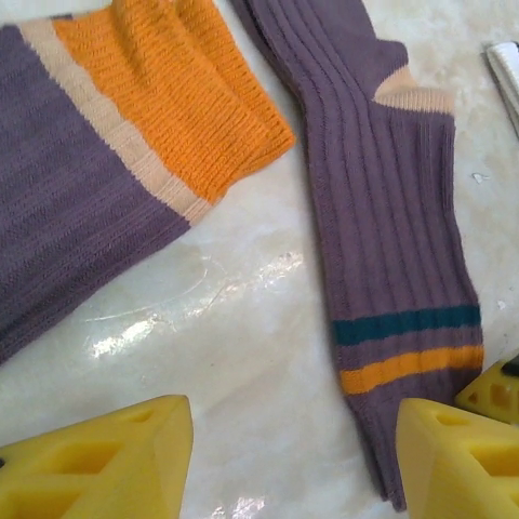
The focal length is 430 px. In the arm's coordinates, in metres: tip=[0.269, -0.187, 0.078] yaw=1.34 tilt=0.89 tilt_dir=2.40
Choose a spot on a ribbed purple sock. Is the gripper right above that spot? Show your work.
Ribbed purple sock: pixel (402, 303)
Spot straight below the gripper: (196, 406)
Error right in the picture ~ 0.092 m
Error up in the picture ~ 0.045 m
Picture right, in the arm's axes = (cos(yaw), sin(yaw)) = (cos(1.34), sin(1.34)) = (0.229, 0.973)
Picture up, in the arm's axes = (-sin(yaw), cos(yaw)) = (-0.973, 0.229)
Move = error right * picture right + error up * picture up = 0.092 * (0.229, 0.973) + 0.045 * (-0.973, 0.229) = (-0.023, 0.100) m
Goal = tip + move = (0.269, -0.187) + (-0.023, 0.100) = (0.246, -0.087) m
Distance to move = sqrt((-0.023)**2 + 0.100**2) = 0.103 m
Lined up (within 0.02 m)? 0.103 >= 0.02, so no
